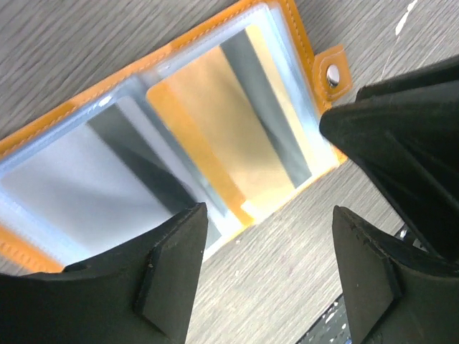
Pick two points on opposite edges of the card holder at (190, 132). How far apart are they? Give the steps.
Actual size ≈ 17.9 cm
Edge pixels: (5, 256), (344, 58)
Size in pixels = sqrt((344 - 5)^2 + (256 - 58)^2) = 393 px
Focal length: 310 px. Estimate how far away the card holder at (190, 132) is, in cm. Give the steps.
Distance from the camera = focal length * actual size / size in pixels = 310 * 17.9 / 393 = 14.1 cm
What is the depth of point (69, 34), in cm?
11.1
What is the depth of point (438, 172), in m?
0.109
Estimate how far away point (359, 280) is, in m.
0.104
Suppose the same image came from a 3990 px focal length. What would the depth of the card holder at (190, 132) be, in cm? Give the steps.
Distance from the camera = focal length * actual size / size in pixels = 3990 * 17.9 / 393 = 181.7 cm
